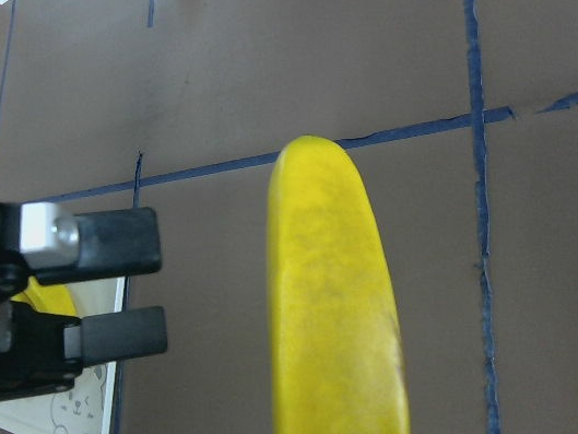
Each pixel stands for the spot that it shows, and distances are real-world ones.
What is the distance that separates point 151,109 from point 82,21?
255 mm

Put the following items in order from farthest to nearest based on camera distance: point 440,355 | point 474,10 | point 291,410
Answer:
point 474,10, point 440,355, point 291,410

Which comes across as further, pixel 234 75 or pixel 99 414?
pixel 99 414

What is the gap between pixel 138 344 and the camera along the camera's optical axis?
292 mm

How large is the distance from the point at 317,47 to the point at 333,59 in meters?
0.03

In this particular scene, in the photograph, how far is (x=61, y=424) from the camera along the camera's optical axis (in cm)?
62.1

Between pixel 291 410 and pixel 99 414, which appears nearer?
pixel 291 410

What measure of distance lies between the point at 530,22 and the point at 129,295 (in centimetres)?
48.2

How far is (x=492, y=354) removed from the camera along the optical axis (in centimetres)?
34.5

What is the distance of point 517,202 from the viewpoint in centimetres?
35.0

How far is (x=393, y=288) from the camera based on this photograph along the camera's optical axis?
0.39 metres

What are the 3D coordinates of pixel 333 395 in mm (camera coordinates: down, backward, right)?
(41, -118, 10)

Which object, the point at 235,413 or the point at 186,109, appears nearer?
the point at 235,413

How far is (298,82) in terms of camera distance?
48.3 cm

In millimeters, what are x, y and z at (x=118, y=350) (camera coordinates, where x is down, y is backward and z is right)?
(76, -289, -97)

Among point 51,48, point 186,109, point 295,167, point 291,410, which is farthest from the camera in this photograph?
point 51,48

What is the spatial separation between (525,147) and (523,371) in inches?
5.97

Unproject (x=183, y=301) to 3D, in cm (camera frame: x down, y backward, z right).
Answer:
(8.8, -53.1, -11.1)

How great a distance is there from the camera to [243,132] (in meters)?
0.52

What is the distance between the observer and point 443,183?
38.3 centimetres

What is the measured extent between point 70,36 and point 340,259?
2.556 feet

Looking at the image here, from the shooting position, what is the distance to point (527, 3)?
0.37m

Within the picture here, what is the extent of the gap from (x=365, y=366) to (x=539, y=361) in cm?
26.0
